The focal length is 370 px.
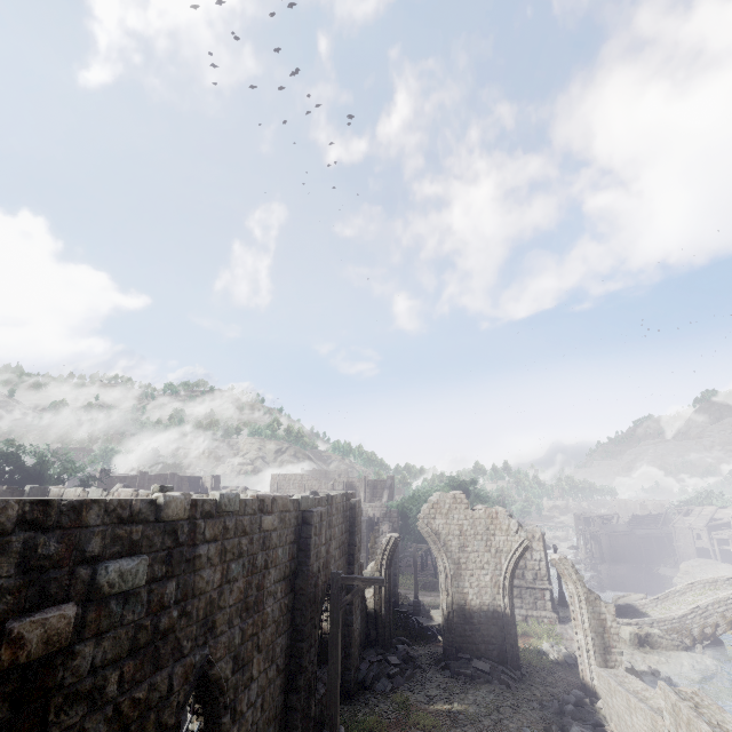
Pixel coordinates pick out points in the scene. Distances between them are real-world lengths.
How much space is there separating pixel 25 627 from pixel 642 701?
14056mm

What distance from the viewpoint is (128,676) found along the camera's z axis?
16.2ft

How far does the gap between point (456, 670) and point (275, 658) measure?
11.4 meters

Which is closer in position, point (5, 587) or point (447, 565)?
point (5, 587)

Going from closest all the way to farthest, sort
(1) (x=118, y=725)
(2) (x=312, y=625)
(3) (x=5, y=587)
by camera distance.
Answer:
(3) (x=5, y=587) → (1) (x=118, y=725) → (2) (x=312, y=625)

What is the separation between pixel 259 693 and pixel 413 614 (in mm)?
20979

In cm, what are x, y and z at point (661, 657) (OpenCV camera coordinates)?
(1809, 1781, 2239)

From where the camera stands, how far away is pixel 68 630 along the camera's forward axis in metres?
4.09

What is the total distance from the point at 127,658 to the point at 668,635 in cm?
3386

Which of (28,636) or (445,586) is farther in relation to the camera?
(445,586)

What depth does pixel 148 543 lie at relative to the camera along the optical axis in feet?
17.6

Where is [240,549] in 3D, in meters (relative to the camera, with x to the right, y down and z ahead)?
(-2.60, 3.81, 7.60)

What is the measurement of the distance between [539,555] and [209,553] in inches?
1067

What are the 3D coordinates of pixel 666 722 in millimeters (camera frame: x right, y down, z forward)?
(6742, 8000, 8219)

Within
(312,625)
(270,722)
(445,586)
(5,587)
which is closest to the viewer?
(5,587)

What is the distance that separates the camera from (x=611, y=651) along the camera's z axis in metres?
16.0

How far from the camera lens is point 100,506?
469cm

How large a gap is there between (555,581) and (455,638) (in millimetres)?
48577

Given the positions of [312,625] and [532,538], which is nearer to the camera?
[312,625]

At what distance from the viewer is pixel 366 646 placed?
1758cm

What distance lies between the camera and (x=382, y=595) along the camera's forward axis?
731 inches

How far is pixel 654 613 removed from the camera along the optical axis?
90.1 feet

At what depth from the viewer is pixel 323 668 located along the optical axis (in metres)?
12.6
